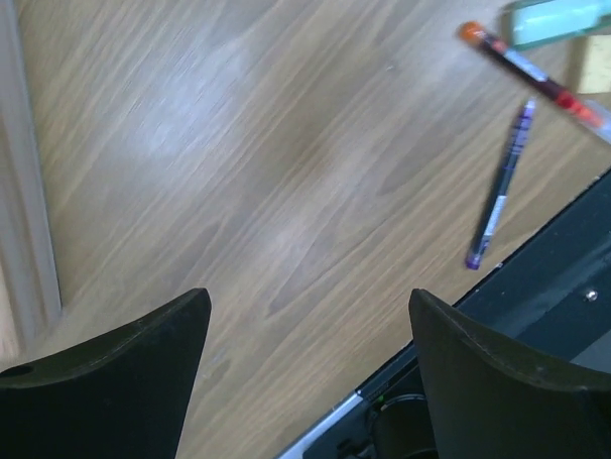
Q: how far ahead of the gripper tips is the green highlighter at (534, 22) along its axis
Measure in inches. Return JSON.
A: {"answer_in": 6.3}
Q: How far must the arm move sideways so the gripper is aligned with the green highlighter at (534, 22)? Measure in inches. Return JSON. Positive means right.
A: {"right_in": 5.0}
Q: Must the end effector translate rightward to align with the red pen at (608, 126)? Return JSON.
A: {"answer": true}
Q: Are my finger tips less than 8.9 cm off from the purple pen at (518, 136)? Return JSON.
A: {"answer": false}
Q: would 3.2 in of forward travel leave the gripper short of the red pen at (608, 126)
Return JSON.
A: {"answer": true}
